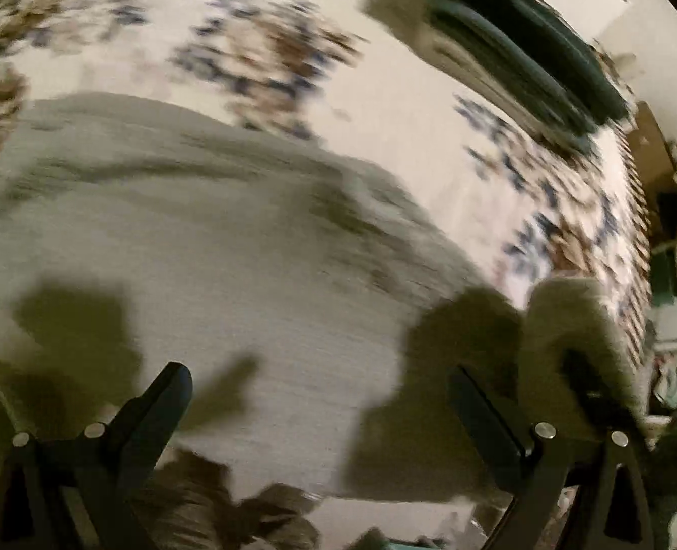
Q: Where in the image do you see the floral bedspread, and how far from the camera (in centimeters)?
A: (366, 97), 26.0 cm
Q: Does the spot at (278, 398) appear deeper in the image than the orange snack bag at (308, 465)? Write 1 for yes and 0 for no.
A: I don't see any orange snack bag in this image.
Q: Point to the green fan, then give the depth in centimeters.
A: I can't see the green fan here.
